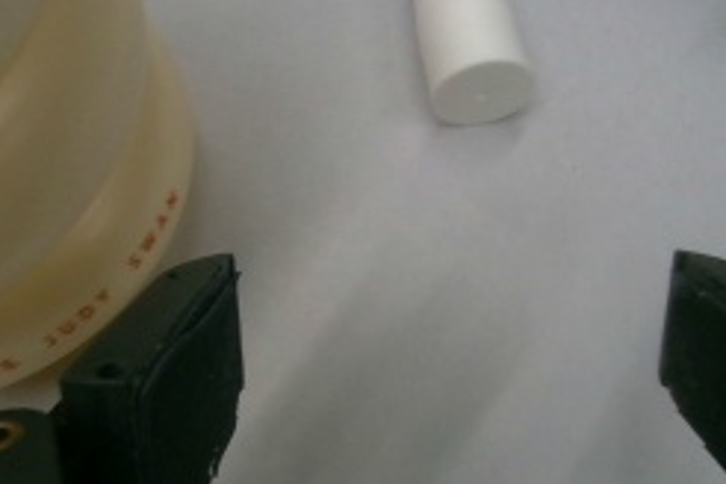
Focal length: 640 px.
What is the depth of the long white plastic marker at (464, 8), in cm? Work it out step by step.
Real size ≈ 2.1 cm
Edge pixels: (416, 18), (506, 0)
Apparent size = √((506 − 416)² + (18 − 0)²) = 92 px
Distance from the camera = focal length × real size / apparent size = 640 × 2.1 / 92 = 14.6 cm
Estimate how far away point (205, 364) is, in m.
0.082
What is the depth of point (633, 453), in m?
0.134
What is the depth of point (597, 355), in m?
0.142
